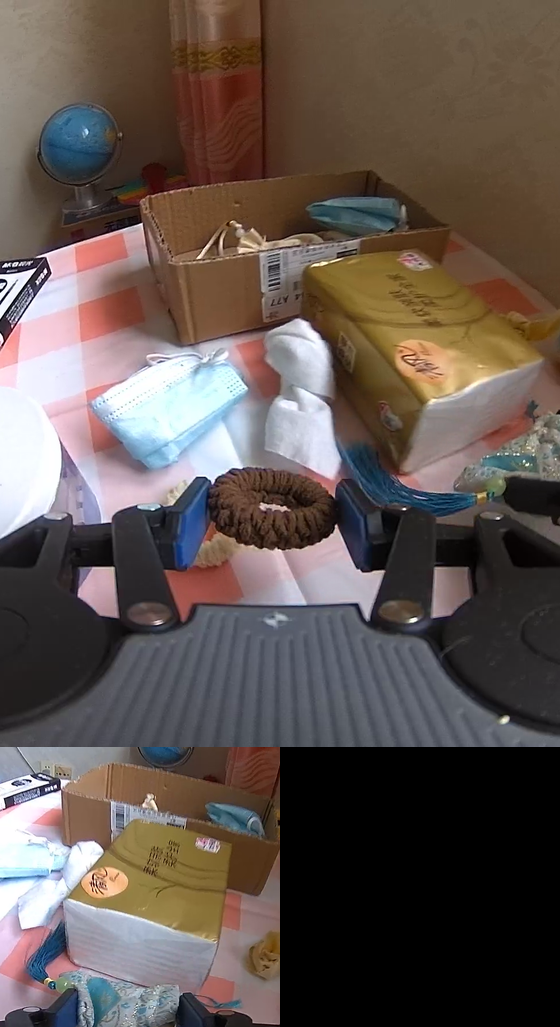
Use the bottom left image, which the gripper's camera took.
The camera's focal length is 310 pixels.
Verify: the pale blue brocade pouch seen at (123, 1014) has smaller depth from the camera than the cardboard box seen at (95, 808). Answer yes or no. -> Yes
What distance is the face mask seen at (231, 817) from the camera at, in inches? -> Approx. 13.2 inches
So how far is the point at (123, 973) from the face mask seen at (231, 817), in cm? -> Approx. 22.5 centimetres
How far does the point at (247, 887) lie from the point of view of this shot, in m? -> Approx. 0.300 metres
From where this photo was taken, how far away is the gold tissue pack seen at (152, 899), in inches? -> Approx. 7.3 inches
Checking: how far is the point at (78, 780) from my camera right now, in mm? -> Approx. 329 millimetres
